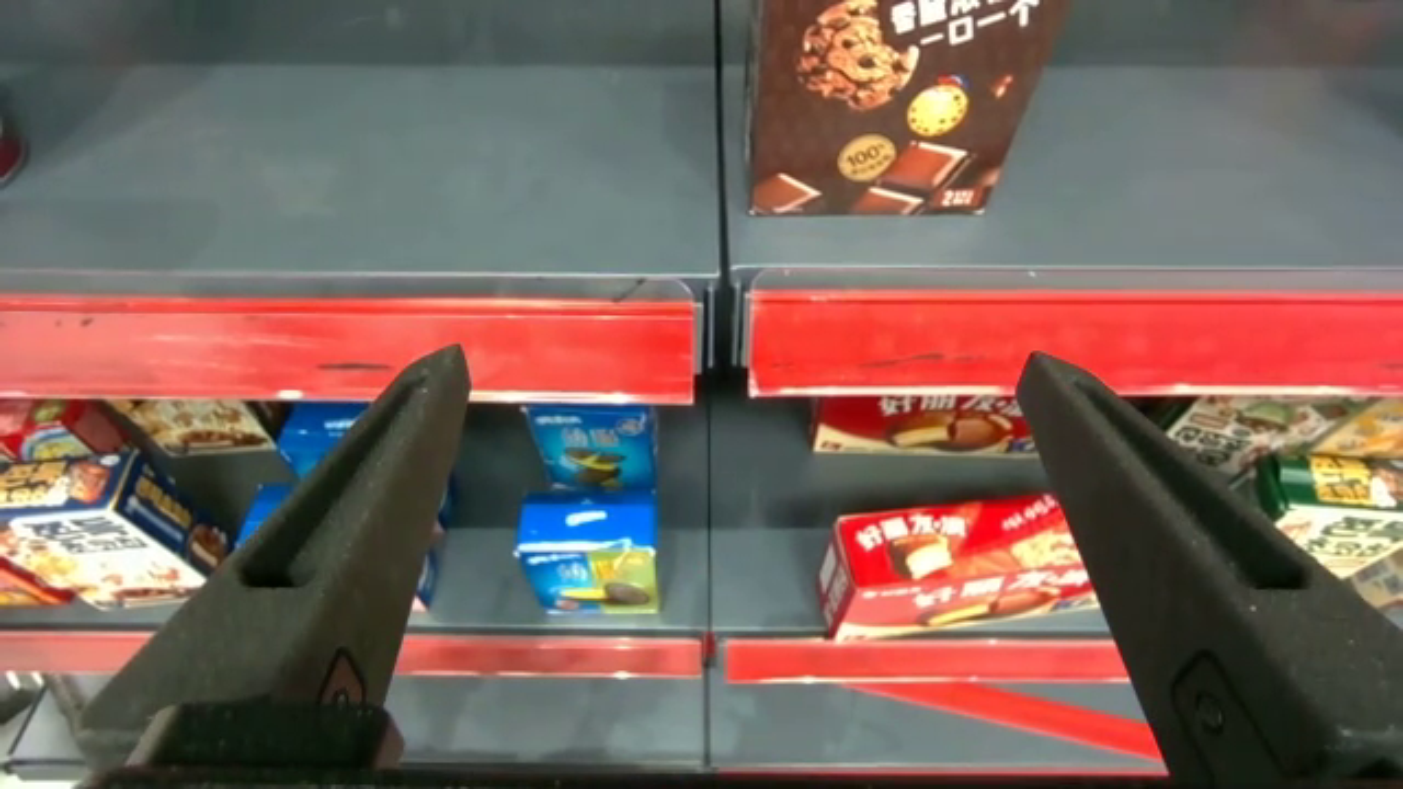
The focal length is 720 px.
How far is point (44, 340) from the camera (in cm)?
25.7
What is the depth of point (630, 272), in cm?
25.9
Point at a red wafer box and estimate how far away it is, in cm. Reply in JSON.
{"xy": [932, 568], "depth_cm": 50.8}
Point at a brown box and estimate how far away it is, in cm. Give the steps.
Location: (893, 79)
Edges: (750, 107), (1024, 107)
Apparent size = 1024 - 750 = 274 px
Actual size ≈ 8.9 cm
Distance from the camera = focal length × actual size / apparent size = 720 × 8.9 / 274 = 23.4 cm
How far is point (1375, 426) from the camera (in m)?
0.566
